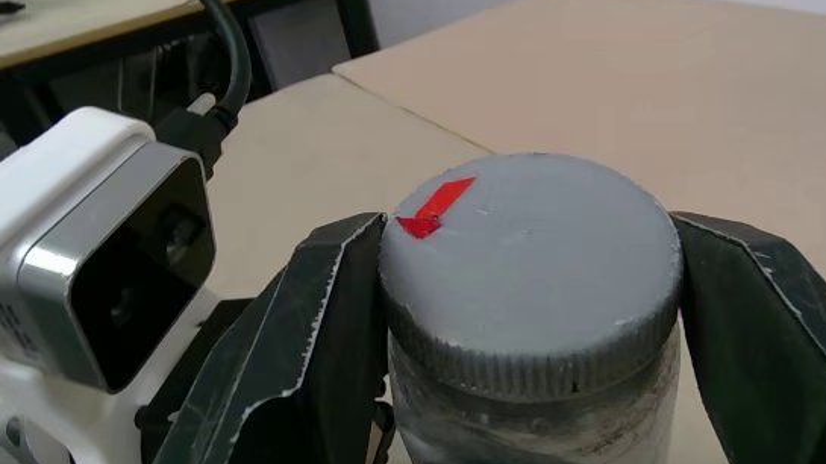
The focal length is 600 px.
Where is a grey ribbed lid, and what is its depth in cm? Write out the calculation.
Location: (531, 255)
Edge pixels: (381, 277), (681, 277)
Size in pixels = 681 - 381 = 300 px
Real size ≈ 4.3 cm
Distance from the camera = focal length * real size / size in pixels = 600 * 4.3 / 300 = 8.6 cm
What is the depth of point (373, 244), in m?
0.091
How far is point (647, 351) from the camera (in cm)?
8.0
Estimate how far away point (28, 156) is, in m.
0.115
